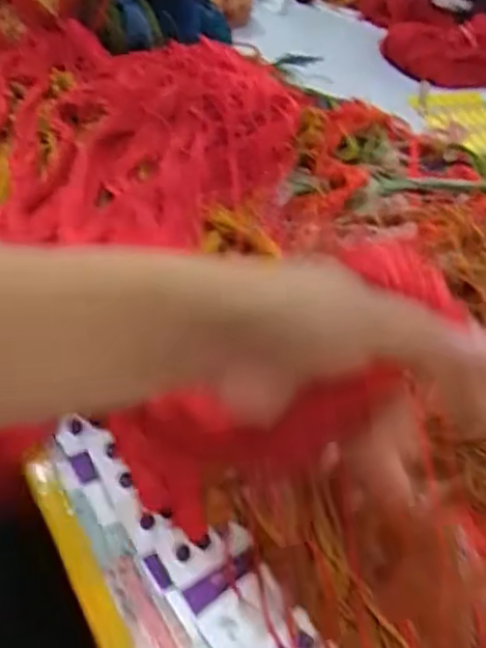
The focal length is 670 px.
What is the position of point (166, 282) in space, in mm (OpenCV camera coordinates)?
(-31, -17, 271)

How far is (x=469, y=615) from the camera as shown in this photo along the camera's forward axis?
1.161 feet

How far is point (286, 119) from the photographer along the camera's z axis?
1.950ft

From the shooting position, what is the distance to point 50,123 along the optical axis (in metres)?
0.652

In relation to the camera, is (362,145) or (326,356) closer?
(326,356)

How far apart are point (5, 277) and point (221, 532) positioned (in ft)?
0.658

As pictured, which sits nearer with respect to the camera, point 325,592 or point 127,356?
point 127,356

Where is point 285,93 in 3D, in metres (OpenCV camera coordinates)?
(0.040, -0.215, 0.616)

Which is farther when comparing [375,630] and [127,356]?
[375,630]

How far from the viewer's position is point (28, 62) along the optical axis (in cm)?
72.6

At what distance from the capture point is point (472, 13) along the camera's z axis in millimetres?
889

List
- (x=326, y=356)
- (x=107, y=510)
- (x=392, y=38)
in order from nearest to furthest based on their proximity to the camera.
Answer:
1. (x=326, y=356)
2. (x=107, y=510)
3. (x=392, y=38)

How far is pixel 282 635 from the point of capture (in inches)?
14.26

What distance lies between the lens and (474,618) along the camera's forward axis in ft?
1.156

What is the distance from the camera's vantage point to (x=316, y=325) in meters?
0.262

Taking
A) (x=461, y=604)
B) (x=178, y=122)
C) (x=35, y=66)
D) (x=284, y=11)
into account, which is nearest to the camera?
(x=461, y=604)

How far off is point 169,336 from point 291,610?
0.621 feet

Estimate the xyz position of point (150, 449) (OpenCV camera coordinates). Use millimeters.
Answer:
(-56, 76, 413)

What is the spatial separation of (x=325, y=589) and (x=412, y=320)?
7.36 inches

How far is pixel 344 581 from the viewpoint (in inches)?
14.59

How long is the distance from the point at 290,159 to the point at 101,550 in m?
0.359

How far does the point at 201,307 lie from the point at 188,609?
0.646ft

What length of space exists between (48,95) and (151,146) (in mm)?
170
